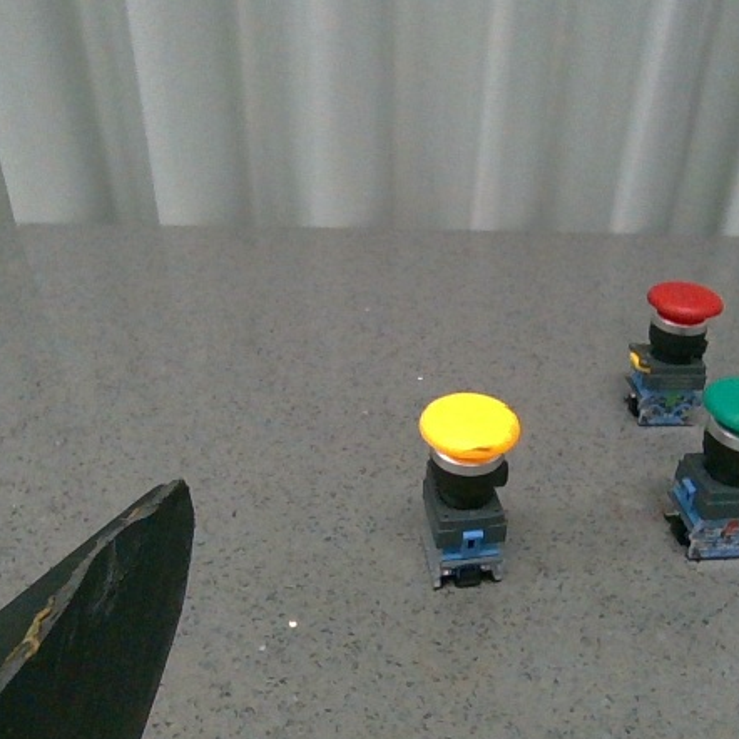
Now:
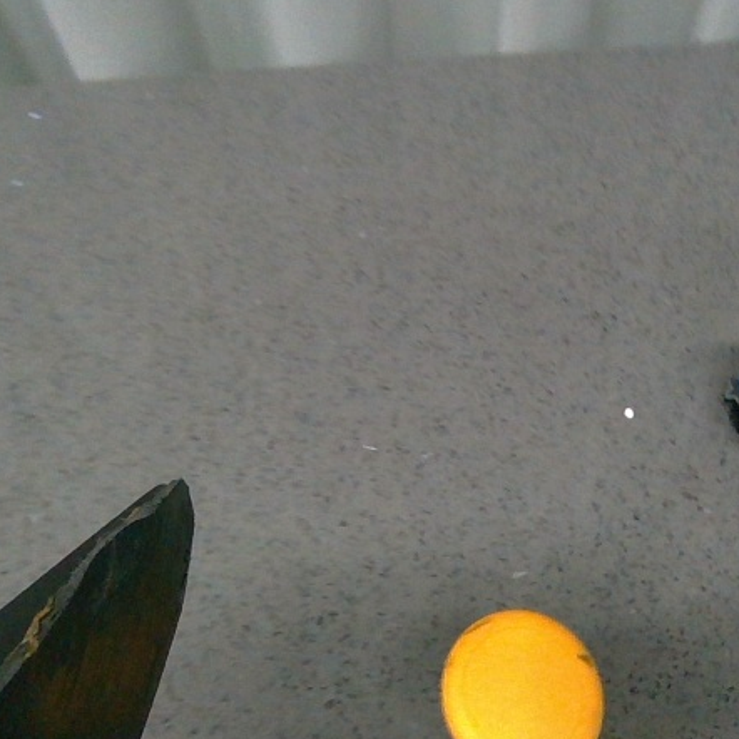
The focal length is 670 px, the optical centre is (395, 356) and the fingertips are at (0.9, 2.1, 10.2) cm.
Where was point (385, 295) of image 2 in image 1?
[382, 339]
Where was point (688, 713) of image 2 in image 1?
[593, 550]
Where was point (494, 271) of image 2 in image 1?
[462, 332]
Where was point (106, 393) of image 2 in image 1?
[168, 377]
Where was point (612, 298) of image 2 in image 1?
[546, 348]
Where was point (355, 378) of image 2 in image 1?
[357, 378]
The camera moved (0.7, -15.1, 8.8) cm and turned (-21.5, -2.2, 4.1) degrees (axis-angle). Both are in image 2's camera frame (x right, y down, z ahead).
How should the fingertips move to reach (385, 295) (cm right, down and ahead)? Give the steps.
In image 1: (382, 339)
Lens distortion: small
Corrected for the turn = (382, 339) rotated by (21.5, 2.2, -4.1) degrees = (397, 73)
Parallax in y = 73 − 295 = -222 px
Pixels from centre = 73 − 356 = -283 px
Depth = (focal length × move down − pixels from centre × move ahead) ÷ parallax = (670 × (-15.1) − (-283) × 8.8) ÷ (-222) = (-10117 − (-2490.4)) ÷ (-222) = -7626.6 ÷ (-222) = 34.4 cm
Right of the camera = (x − centre x) × depth ÷ focal length = (385 − 395) × 34.4 ÷ 670 = -0.5 cm
Down from the camera = (y − centre y) × depth ÷ focal length = (295 − 356) × 34.4 ÷ 670 = -3.1 cm
Offset = (right, down, depth) − fingertips = (-0.5, -3.1, 34.4) − (0.9, 2.1, 10.2) = (-1.4, -5.2, 24.2) cm
Between the fingers? no
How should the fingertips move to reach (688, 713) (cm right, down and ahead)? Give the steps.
In image 1: (593, 550)
Lens distortion: small
Corrected for the turn = (593, 550) rotated by (21.5, 2.2, -4.1) degrees = (619, 279)
Parallax in y = 279 − 713 = -434 px
Pixels from centre = 279 − 356 = -77 px
Depth = (focal length × move down − pixels from centre × move ahead) ÷ parallax = (670 × (-15.1) − (-77) × 8.8) ÷ (-434) = (-10117 − (-677.6)) ÷ (-434) = -9439.4 ÷ (-434) = 21.7 cm
Right of the camera ≈ 9.6 cm
Down from the camera ≈ 11.7 cm
Offset = (right, down, depth) − fingertips = (9.6, 11.7, 21.7) − (0.9, 2.1, 10.2) = (8.7, 9.6, 11.5) cm
Between the fingers? no
